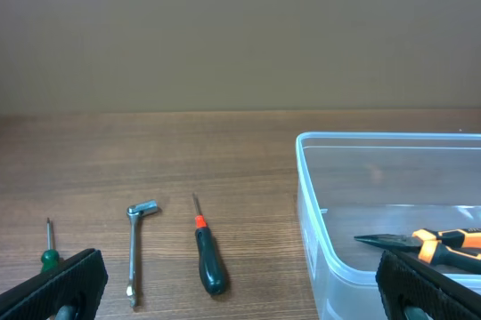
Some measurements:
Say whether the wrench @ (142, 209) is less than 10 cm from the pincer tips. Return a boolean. false
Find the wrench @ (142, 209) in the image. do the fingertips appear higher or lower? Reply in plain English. In the image, the fingertips appear lower than the wrench @ (142, 209).
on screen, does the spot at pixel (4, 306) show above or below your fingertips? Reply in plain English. The spot at pixel (4, 306) appears below the fingertips in the image.
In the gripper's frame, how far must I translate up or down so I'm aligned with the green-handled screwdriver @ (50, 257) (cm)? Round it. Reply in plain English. The up/down offset of the green-handled screwdriver @ (50, 257) from the tool axis, in the gripper's own frame, is 14 cm down.
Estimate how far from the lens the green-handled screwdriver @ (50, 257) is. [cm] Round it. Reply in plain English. The green-handled screwdriver @ (50, 257) is at a depth of 28 cm.
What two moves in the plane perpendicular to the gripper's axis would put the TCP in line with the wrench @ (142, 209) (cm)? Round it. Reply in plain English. The sideways and vertical offset from the gripper's axis to the wrench @ (142, 209) is 12 cm left and 13 cm down.
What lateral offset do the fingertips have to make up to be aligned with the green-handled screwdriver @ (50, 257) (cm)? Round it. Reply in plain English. The lateral offset of the green-handled screwdriver @ (50, 257) from the gripper fingertips is 19 cm left.
